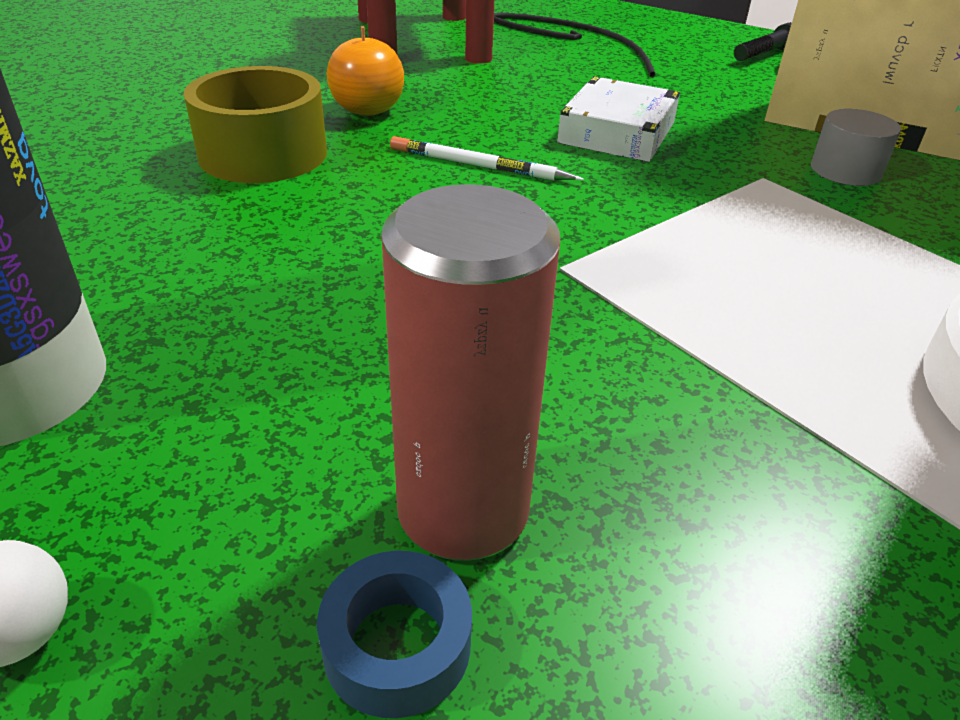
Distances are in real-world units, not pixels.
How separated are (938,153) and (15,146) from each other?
2.022 feet

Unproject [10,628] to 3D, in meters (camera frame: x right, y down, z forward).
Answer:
(-0.145, 0.083, 0.235)

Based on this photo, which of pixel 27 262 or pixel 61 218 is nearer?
pixel 27 262

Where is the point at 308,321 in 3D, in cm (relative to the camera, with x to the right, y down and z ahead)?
(-9.1, -2.0, 40.5)

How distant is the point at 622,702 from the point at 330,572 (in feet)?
0.373

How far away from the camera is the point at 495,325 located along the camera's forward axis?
21.8 cm

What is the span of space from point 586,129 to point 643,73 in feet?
0.615

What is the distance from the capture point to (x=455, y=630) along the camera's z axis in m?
0.249

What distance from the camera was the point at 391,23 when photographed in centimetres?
68.6

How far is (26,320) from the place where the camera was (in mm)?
310

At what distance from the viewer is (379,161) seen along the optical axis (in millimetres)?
555

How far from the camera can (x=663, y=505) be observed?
31.6 cm

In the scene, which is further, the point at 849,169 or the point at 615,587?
the point at 849,169

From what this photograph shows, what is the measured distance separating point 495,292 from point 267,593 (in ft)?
0.488

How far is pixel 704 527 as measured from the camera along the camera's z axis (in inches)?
12.13

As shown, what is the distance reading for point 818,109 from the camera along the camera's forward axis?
61.2 cm

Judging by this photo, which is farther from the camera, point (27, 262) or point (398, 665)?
point (27, 262)
